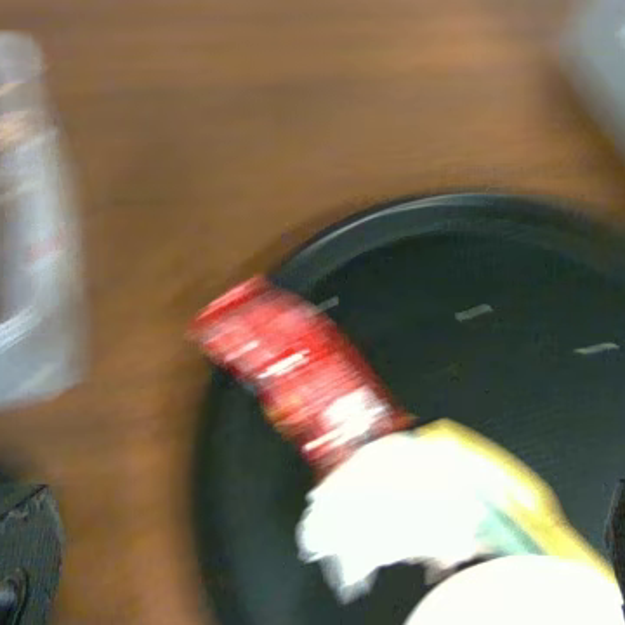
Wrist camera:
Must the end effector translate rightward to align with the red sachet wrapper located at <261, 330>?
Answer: No
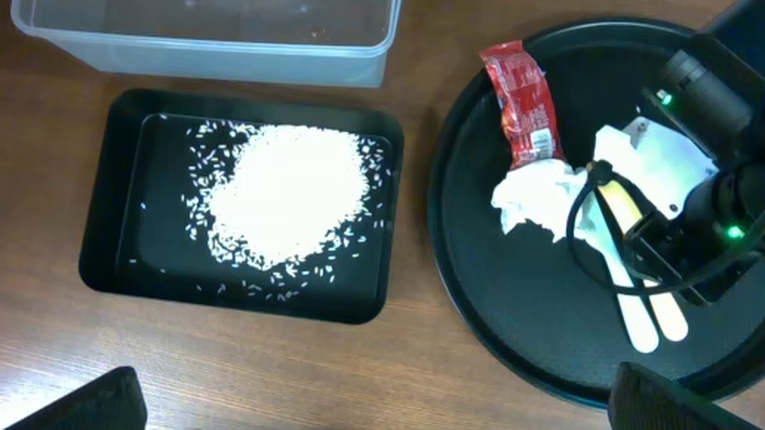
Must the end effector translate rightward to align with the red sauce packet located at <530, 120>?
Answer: Yes
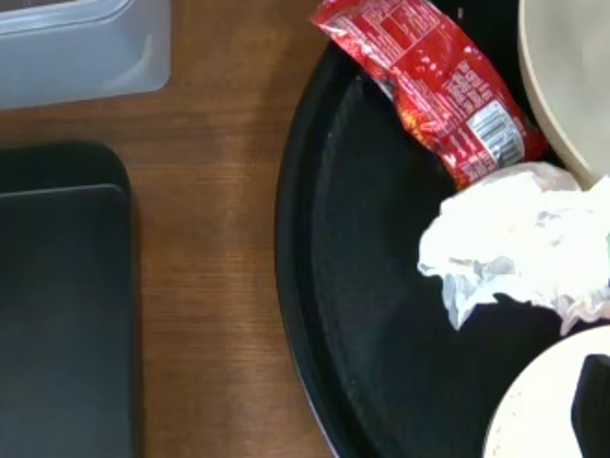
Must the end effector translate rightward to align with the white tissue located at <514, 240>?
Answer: Yes
